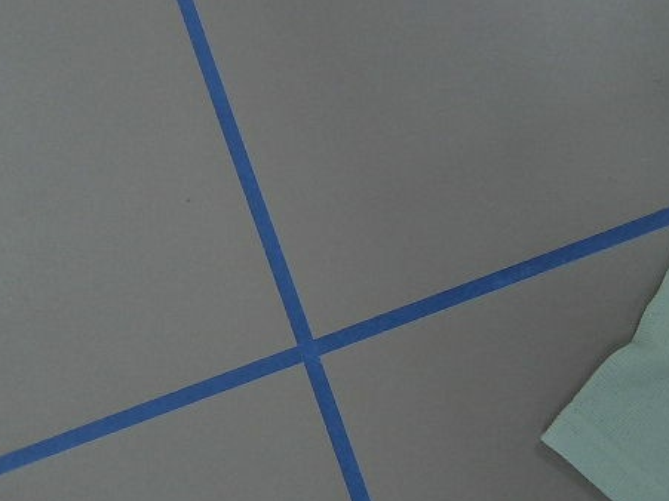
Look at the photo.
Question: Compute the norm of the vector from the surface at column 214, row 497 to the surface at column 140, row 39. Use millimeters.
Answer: 289 mm.

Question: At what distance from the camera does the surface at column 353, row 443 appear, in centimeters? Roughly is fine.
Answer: 39 cm.

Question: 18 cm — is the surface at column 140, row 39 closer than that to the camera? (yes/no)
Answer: No.

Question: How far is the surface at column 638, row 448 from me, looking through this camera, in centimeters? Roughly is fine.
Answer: 38 cm.

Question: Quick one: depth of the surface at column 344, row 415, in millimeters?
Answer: 397 mm.

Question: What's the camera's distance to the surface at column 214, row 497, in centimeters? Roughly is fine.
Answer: 39 cm.

